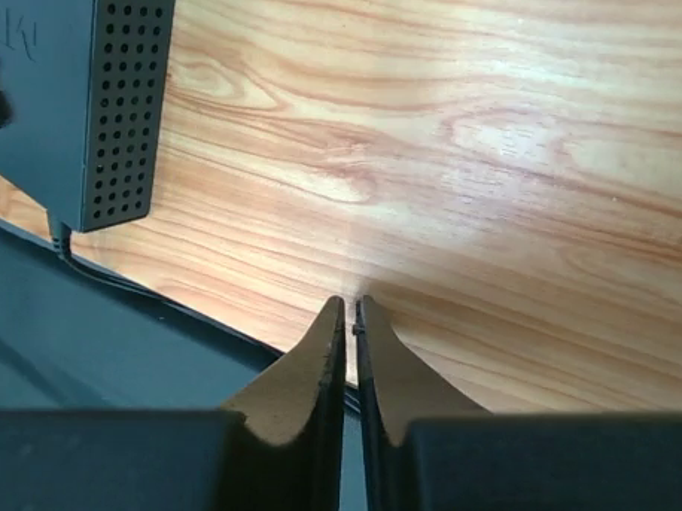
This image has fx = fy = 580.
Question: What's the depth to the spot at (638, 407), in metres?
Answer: Approx. 0.117m

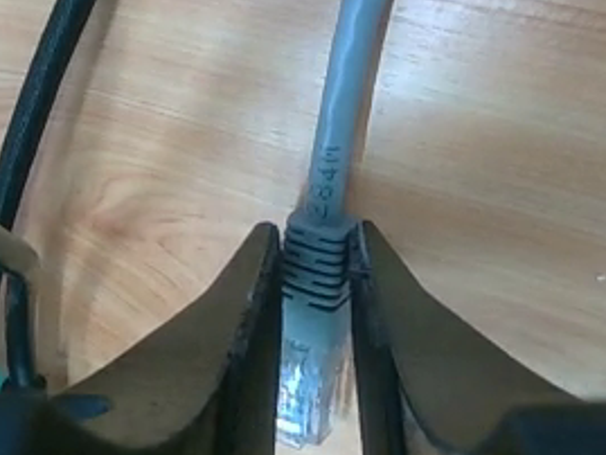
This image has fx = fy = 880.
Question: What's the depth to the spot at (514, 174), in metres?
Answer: Approx. 0.135m

